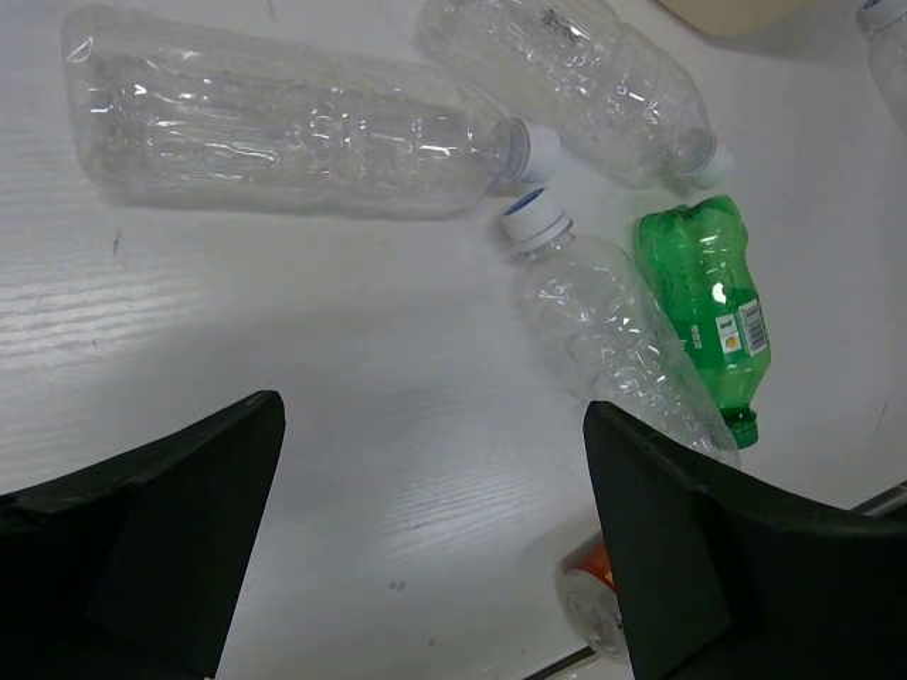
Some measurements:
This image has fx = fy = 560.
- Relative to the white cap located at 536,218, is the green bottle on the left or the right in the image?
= right
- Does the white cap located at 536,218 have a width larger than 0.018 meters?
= Yep.
